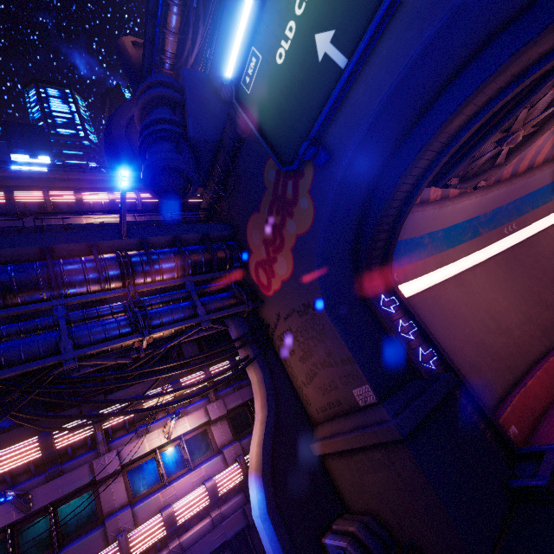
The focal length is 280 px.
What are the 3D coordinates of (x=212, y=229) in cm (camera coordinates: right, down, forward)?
(-346, -253, 1488)

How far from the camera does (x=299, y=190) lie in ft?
36.8

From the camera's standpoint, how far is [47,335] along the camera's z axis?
997 centimetres

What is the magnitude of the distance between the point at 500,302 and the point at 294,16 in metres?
19.0

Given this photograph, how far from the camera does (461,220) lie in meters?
18.0

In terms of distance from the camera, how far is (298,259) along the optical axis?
39.4 feet

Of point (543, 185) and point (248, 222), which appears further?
point (543, 185)

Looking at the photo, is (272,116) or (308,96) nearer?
(308,96)

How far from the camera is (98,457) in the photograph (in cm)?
1177

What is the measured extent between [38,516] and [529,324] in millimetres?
26191

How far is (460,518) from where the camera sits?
26.8 feet

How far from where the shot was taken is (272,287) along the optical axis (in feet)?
45.5

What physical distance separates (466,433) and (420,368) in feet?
8.40

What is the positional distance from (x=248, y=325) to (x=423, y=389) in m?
8.38

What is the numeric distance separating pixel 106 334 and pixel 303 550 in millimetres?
10929

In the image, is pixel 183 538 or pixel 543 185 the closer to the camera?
pixel 183 538

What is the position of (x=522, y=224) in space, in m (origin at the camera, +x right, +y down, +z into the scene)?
(18.55, -3.96, 20.94)

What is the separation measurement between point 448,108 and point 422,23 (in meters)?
2.92

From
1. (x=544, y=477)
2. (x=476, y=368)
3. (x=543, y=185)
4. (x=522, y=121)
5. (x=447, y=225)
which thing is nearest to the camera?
(x=544, y=477)

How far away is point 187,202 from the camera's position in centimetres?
2200

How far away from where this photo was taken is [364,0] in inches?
288

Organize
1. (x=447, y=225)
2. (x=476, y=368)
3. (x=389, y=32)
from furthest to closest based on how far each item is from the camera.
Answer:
(x=447, y=225)
(x=476, y=368)
(x=389, y=32)

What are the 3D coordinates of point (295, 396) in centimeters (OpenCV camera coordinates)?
(91, 586, 1353)
